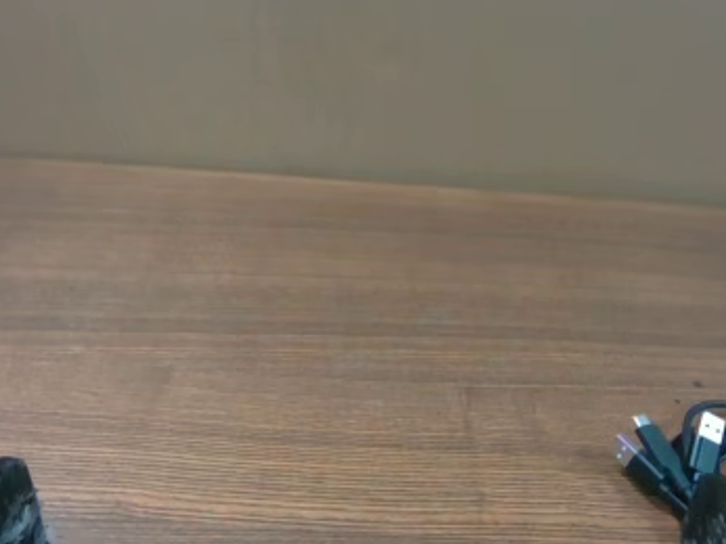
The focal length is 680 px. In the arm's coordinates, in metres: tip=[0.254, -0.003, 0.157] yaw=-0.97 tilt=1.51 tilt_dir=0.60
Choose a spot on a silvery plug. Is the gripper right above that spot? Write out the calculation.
Silvery plug: at (706, 436)
Where the gripper would land: below the image
Error right in the image: about 0.170 m
Error up in the image: about 0.174 m
Image right, in the arm's axes = (cos(yaw), sin(yaw)) = (cos(-0.97), sin(-0.97)) = (0.565, -0.825)
Image up, in the arm's axes = (-sin(yaw), cos(yaw)) = (0.825, 0.565)
Move = error right * image right + error up * image up = 0.170 * (0.565, -0.825) + 0.174 * (0.825, 0.565) = (0.240, -0.042) m
Target = tip + move = (0.254, -0.003) + (0.240, -0.042) = (0.494, -0.045) m
Distance to move = sqrt(0.240^2 + (-0.042)^2) = 0.244 m
Lined up (within 0.02 m)? 0.244 >= 0.02, so no
